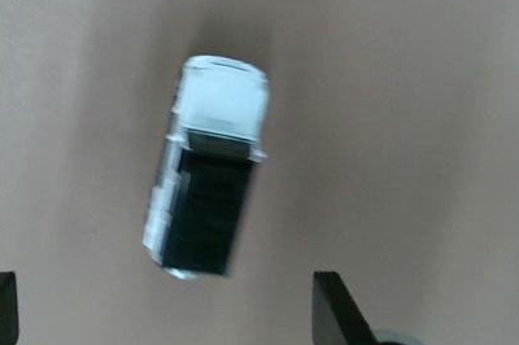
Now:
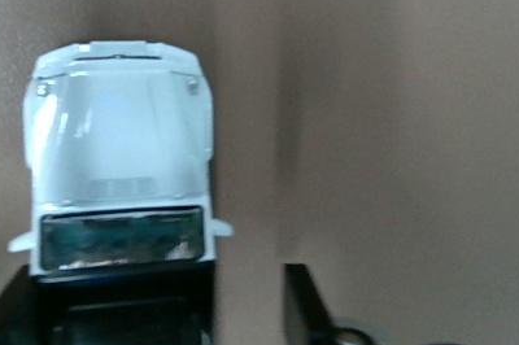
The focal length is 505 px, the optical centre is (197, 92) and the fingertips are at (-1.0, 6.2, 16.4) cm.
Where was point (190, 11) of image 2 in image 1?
[259, 49]
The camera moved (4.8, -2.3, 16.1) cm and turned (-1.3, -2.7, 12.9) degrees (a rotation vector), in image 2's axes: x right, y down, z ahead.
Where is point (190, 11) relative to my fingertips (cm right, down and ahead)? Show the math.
Match in image 1: (259, 49)
Lens distortion: small
Without the rotation = (259, 49) rotated by (1.3, 2.7, -12.9) degrees = (271, 22)
Parallax in x = 271 − 190 = 81 px
Pixels from centre = 271 − 197 = 74 px
Depth = (focal length × move right − pixels from centre × move ahead) ÷ parallax = (505 × 4.8 − 74 × 16.1) ÷ 81 = (2424 − 1191.4) ÷ 81 = 1232.6 ÷ 81 = 15.2 cm
Right of the camera = (x − centre x) × depth ÷ focal length = (190 − 197) × 15.2 ÷ 505 = -0.2 cm
Down from the camera = (y − centre y) × depth ÷ focal length = (11 − 92) × 15.2 ÷ 505 = -2.4 cm
From the fingertips = (right, down, depth) − fingertips = (-0.2, -2.4, 15.2) − (-1.0, 6.2, 16.4) = (0.8, -8.6, -1.2) cm
Is that point where the fingertips would close? no
